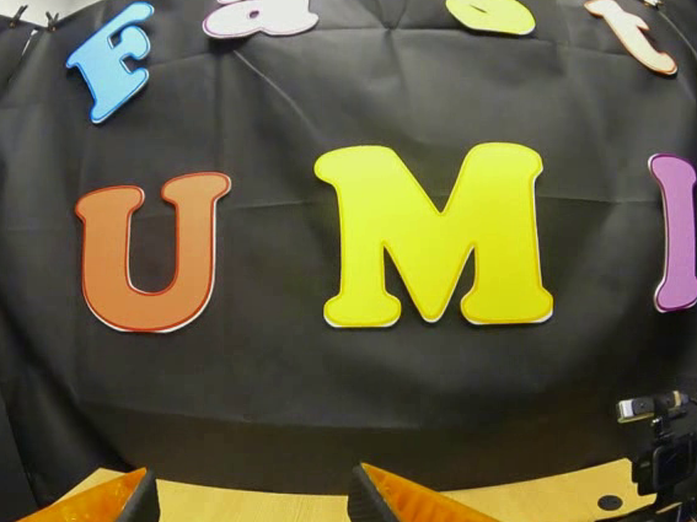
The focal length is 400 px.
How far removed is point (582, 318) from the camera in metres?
0.522

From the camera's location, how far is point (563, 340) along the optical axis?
0.533m

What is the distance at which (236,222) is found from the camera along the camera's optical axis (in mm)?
607

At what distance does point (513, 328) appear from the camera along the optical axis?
562mm

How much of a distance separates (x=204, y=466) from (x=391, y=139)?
0.706 meters

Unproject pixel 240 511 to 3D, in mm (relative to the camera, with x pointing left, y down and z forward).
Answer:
(156, 463, 500)

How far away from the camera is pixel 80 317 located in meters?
0.592

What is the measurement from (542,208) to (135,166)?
71.0 centimetres

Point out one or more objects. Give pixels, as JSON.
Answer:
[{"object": "stand", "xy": [663, 447]}]

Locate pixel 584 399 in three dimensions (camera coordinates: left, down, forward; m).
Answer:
(-0.418, 0.238, 0.543)

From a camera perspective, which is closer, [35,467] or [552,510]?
[552,510]

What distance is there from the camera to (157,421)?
55.8cm

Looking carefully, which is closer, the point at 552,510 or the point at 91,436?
the point at 552,510

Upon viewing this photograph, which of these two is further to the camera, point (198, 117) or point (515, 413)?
point (198, 117)

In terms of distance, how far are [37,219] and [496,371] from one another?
2.972 feet

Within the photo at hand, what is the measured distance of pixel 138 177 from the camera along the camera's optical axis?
2.090 ft

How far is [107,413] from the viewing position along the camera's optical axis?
561mm

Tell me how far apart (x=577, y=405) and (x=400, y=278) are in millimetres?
399
